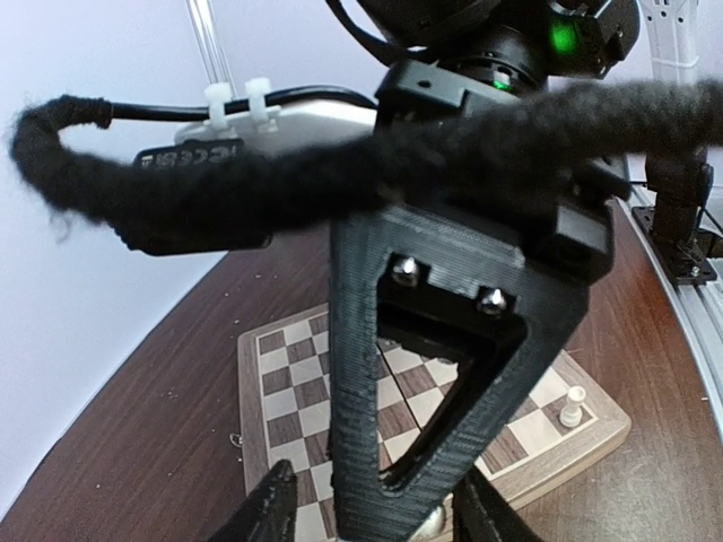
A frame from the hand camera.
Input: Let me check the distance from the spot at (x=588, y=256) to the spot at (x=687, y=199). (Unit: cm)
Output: 43.2
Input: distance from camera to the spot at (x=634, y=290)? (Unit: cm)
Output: 36.6
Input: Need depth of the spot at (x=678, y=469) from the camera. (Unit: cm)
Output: 19.7
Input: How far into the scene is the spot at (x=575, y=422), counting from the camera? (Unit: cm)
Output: 23.6
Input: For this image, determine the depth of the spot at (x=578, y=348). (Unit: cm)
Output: 32.5
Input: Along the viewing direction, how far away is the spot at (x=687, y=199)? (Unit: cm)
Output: 34.1
